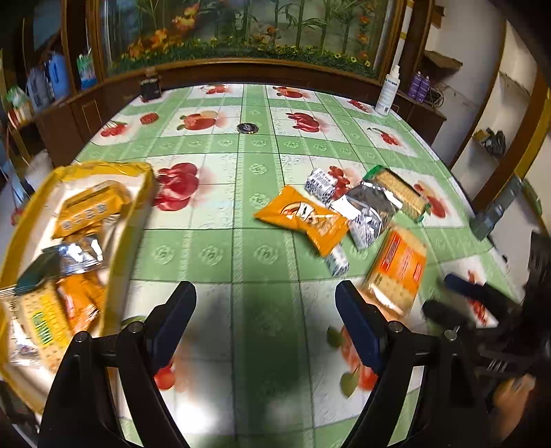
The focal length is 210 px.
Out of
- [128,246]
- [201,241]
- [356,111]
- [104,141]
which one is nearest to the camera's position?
[128,246]

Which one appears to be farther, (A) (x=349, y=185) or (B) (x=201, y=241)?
(A) (x=349, y=185)

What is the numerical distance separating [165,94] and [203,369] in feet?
2.037

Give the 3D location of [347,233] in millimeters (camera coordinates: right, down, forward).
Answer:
(92, 8, 225)

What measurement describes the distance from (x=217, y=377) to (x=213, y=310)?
5.7 centimetres

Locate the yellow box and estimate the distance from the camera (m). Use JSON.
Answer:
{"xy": [131, 221], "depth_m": 0.168}

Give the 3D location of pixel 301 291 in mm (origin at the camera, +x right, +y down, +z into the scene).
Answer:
(32, 58, 181)

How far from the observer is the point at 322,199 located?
24.2 centimetres

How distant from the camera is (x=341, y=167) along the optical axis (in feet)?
0.982

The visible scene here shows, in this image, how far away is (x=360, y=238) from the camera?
202 mm

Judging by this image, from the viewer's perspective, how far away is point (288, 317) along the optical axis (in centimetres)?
16.7

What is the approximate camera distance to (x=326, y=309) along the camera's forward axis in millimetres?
173

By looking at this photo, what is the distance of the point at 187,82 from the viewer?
95.5 cm

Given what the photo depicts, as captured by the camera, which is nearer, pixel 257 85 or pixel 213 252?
pixel 213 252

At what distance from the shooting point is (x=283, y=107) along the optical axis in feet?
1.387

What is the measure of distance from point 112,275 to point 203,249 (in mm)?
91

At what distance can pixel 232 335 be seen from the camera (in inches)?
6.02

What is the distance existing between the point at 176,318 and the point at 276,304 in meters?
0.105
